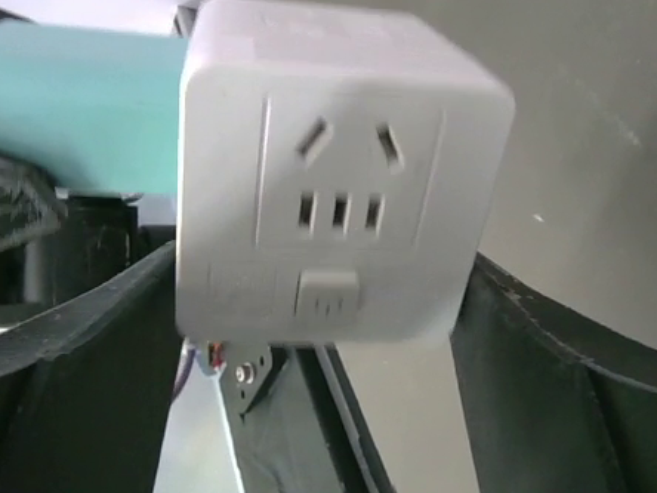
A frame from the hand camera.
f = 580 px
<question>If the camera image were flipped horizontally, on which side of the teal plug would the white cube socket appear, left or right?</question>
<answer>left</answer>
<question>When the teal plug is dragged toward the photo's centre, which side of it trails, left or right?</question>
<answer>left</answer>
